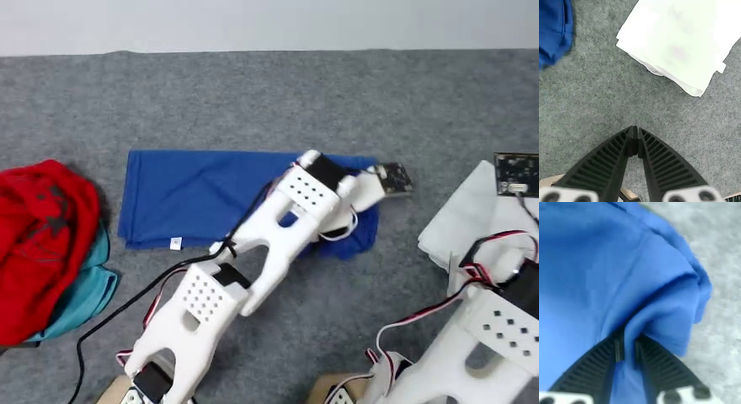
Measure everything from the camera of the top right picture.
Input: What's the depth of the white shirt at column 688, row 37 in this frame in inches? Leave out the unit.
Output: 9.6
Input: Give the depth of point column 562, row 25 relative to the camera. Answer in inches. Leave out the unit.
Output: 9.3
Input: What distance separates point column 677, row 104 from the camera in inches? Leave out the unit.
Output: 10.8
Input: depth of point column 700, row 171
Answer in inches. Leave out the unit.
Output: 11.3
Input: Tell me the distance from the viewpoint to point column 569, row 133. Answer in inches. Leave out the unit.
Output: 10.2
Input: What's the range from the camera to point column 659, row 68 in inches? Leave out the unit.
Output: 9.4
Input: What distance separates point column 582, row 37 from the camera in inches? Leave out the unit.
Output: 9.9
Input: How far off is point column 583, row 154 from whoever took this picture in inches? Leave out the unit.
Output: 10.4
